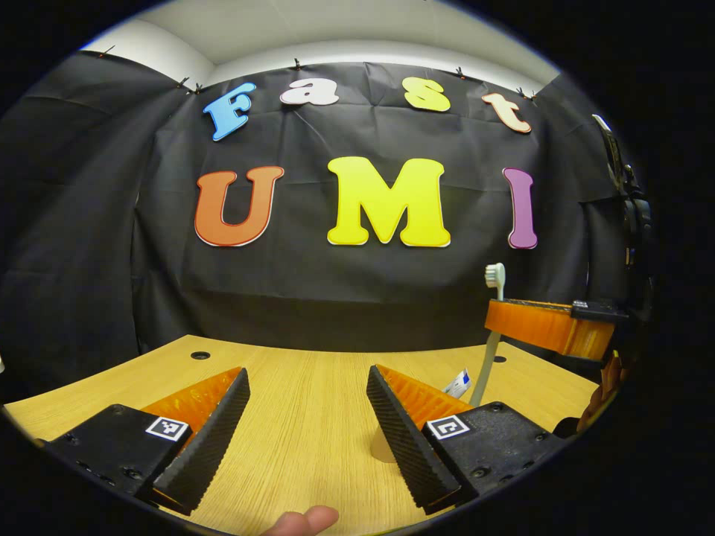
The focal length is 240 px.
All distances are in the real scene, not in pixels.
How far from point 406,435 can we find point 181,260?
2.374 ft

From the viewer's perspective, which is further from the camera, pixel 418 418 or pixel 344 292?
pixel 344 292

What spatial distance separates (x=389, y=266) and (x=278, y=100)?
0.760m

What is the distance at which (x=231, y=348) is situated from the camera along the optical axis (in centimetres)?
52.6

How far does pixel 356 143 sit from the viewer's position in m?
0.626

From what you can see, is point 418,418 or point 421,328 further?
point 421,328

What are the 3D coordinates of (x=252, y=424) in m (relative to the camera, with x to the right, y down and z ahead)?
(-0.140, 0.266, 0.254)

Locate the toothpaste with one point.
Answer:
[457,384]

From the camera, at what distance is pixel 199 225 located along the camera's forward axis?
57.5 cm

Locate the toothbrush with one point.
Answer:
(486, 369)

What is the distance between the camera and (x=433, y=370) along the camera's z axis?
498 mm

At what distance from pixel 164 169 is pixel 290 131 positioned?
449 millimetres

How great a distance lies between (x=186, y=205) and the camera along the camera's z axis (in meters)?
0.563

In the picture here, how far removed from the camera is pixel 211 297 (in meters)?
0.570

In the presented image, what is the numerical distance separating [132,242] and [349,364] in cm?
76.5

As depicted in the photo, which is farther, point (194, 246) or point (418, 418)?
point (194, 246)

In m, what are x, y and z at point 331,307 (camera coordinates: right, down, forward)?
(-0.065, 0.117, 0.604)

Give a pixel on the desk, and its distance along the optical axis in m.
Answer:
[299, 417], 0.300 m

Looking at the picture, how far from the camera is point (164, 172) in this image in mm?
525

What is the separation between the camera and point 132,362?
292 millimetres
